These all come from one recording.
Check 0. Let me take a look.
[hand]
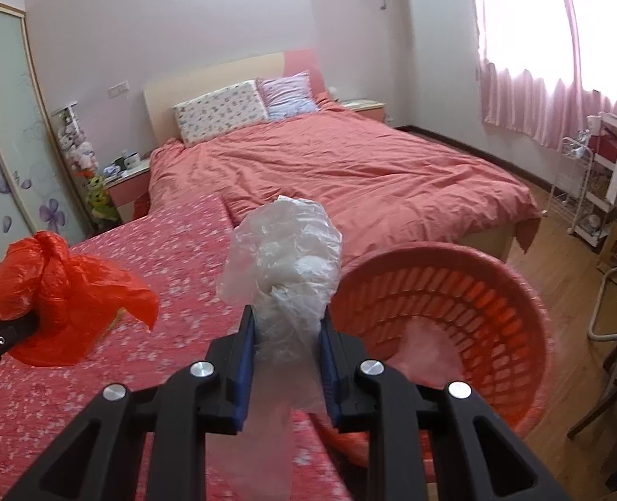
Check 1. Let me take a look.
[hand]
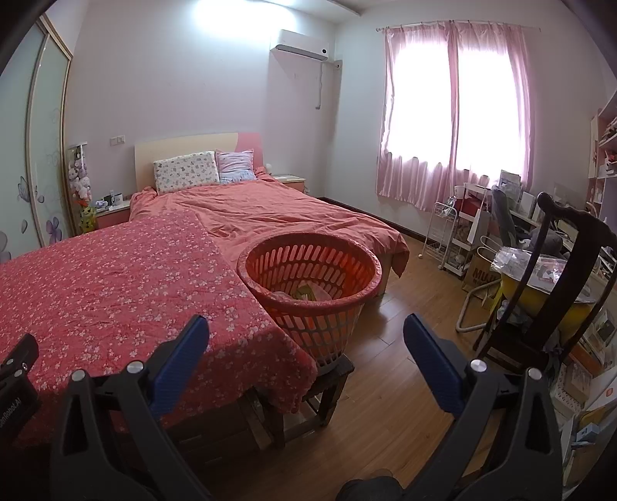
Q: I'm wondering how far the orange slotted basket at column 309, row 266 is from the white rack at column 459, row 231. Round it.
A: 71 in
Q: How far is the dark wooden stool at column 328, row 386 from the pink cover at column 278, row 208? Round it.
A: 51 in
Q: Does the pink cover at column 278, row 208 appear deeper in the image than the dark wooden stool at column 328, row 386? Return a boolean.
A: true
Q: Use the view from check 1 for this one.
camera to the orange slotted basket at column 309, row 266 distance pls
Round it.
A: 24 in
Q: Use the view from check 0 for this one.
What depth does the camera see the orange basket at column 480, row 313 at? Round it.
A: 14 in
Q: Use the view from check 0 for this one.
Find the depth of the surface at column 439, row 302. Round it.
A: 15 in
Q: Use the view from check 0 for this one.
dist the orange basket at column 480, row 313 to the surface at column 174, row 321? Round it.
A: 15 in
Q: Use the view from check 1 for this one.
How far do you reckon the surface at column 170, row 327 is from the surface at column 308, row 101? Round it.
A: 132 in
